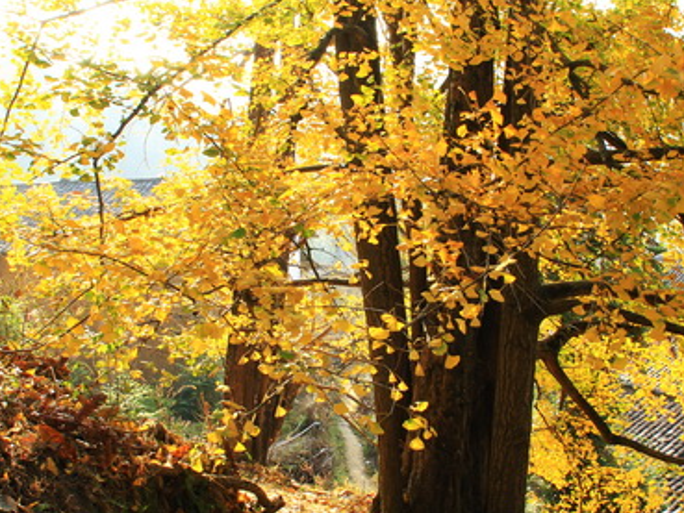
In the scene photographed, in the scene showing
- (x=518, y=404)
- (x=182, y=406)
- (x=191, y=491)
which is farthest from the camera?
(x=182, y=406)

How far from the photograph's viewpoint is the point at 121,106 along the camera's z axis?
11.7 ft

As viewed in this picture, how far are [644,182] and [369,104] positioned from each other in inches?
118

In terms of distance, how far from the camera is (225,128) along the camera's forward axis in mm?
3562

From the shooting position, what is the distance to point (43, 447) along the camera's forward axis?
362 centimetres

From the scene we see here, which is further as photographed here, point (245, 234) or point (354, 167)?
point (354, 167)

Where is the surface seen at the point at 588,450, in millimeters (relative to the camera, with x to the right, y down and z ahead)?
(3135, 2477, 10758)

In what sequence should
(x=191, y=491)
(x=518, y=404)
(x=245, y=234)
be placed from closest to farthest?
(x=245, y=234), (x=191, y=491), (x=518, y=404)

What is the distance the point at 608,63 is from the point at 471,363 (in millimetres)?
2807

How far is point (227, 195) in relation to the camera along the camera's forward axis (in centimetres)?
359

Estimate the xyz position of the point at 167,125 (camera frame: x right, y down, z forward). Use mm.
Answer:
(-716, -539, 3548)

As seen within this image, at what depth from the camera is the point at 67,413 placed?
3944mm

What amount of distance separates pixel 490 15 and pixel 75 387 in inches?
127

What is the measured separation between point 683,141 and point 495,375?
2900 millimetres

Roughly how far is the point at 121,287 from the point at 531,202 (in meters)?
1.81

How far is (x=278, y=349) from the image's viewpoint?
322cm

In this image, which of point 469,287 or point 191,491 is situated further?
point 191,491

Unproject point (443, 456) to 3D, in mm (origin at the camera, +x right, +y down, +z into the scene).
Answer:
(828, 1627, 6883)

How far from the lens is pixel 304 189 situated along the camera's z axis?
15.3ft

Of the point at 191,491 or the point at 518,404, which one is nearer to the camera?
the point at 191,491

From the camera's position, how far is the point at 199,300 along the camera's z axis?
308 cm

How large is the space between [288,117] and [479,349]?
8.52 feet

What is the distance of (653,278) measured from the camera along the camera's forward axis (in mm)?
4783
